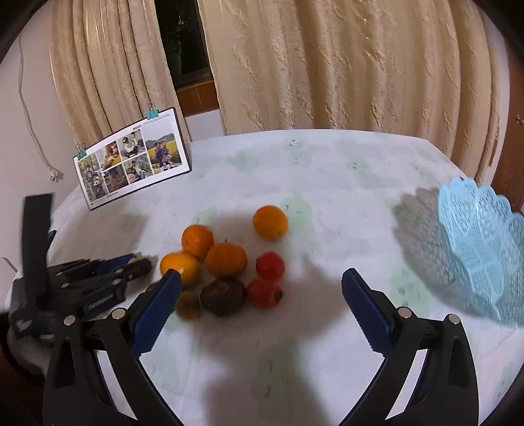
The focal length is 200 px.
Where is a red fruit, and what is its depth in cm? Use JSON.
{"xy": [270, 266], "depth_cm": 17.7}
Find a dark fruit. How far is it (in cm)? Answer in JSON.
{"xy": [224, 296], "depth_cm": 15.8}
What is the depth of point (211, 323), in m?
0.160
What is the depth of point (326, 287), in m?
0.170
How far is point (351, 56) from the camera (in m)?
0.446
